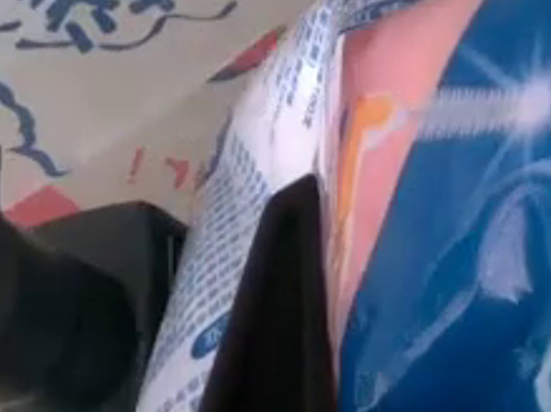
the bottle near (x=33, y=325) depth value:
13.1cm
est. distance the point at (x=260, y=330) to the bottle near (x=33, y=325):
5.8cm
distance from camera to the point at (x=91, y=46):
19.7cm
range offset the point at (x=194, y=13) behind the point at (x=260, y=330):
11.3cm
